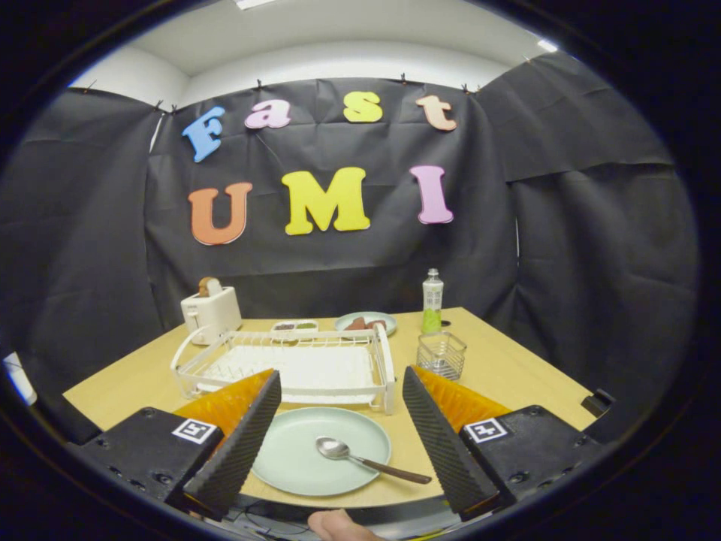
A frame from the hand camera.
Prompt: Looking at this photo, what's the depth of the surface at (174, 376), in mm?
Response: ~317 mm

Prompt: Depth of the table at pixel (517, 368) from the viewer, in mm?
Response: ~398 mm

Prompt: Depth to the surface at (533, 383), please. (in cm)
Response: ~32.7 cm

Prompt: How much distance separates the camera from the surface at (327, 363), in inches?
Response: ~20.2 in

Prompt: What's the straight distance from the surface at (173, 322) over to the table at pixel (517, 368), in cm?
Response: ~137.2 cm

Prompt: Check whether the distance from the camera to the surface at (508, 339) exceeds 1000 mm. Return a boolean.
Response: false

